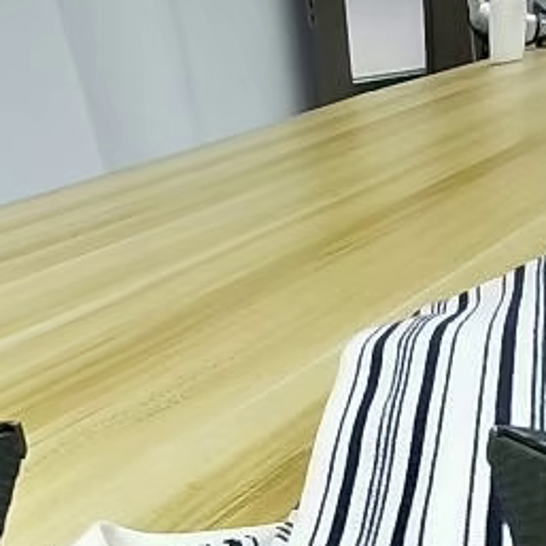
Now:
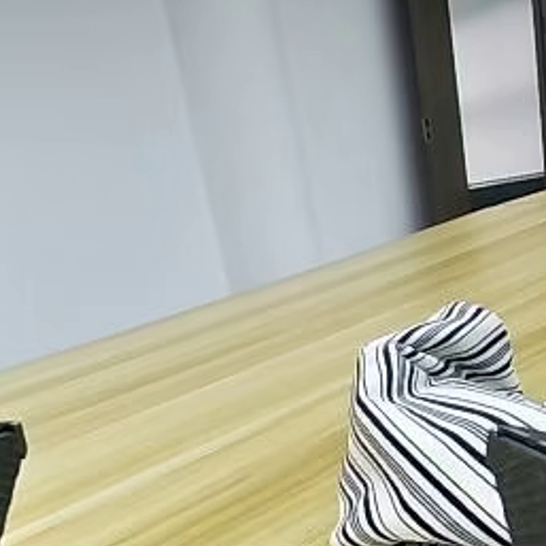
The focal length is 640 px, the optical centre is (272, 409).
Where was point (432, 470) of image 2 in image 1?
moved
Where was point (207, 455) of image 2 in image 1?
[73, 320]
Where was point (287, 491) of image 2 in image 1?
[158, 346]
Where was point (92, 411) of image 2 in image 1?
out of view
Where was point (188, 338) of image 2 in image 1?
[54, 216]
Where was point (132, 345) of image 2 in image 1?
out of view
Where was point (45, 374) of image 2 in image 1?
out of view
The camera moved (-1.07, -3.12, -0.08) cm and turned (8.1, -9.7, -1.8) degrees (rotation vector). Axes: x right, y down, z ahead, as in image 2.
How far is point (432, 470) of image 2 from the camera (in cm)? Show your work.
Same point in image 1: it moved, so can't triangulate
Depth ≈ 25.0 cm
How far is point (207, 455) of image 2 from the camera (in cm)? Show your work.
Same point in image 1: (73, 320)
Lens distortion: small
With the camera's turn undone = (73, 320) rotated by (-8.1, 9.7, 1.8) degrees = (190, 409)
Disparity in y = 409 - 455 = -46 px
Pixels from centre = 409 - 409 = 0 px
Depth = (focal length * move down - pixels from centre * move ahead) / disparity = (640 * (-3.12) - 0 * (-0.08)) / (-46) = (-1996.8 - 0) / (-46) = -1996.8 / (-46) = 43.4 cm
